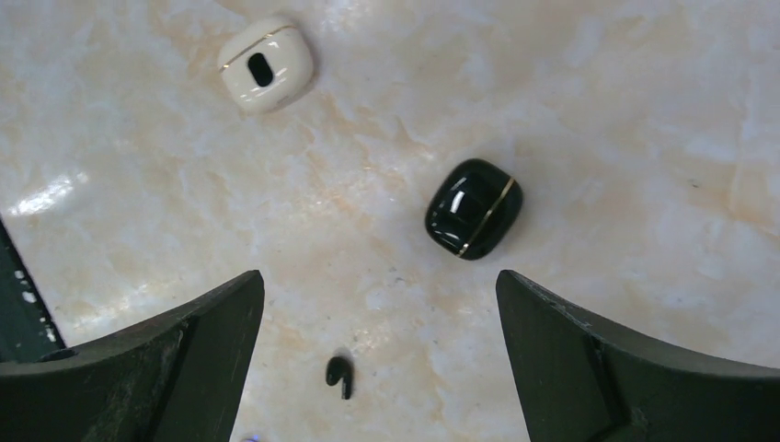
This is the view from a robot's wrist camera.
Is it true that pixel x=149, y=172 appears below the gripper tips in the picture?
No
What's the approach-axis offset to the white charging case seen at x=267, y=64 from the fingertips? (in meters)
0.130 m
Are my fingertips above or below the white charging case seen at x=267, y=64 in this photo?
Below
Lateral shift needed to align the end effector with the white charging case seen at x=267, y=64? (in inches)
Left: 2.5 in
